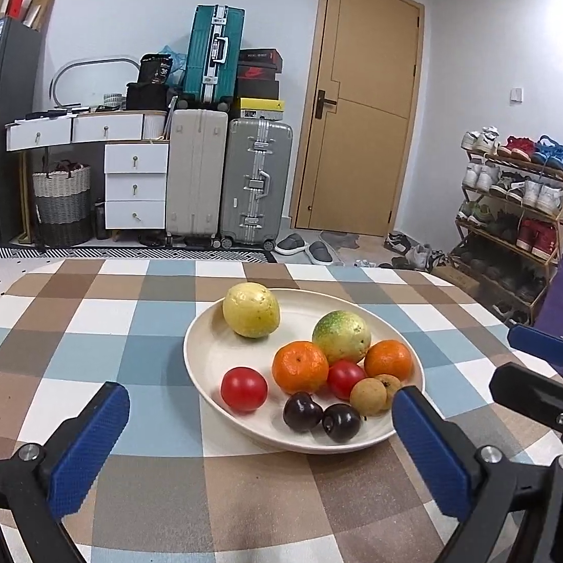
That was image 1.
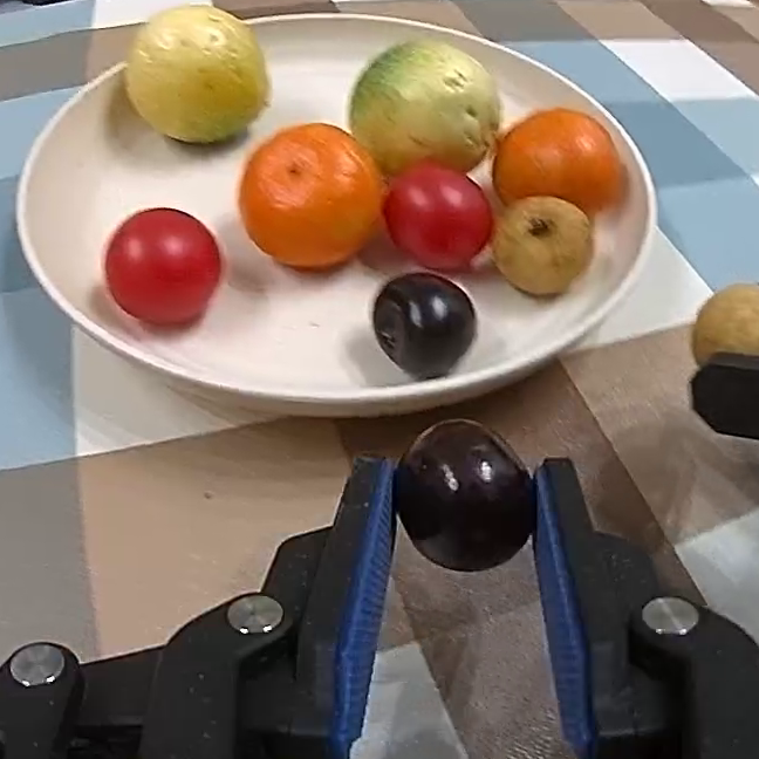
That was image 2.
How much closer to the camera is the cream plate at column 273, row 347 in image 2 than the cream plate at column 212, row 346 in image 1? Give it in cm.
8.1 cm
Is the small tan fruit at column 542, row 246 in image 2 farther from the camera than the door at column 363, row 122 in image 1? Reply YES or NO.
NO
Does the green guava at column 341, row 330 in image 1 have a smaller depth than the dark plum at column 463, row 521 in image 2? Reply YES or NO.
NO
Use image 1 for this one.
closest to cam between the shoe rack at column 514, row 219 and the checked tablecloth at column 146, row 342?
the checked tablecloth
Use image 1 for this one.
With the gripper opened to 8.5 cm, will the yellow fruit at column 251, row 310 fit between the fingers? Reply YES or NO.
YES
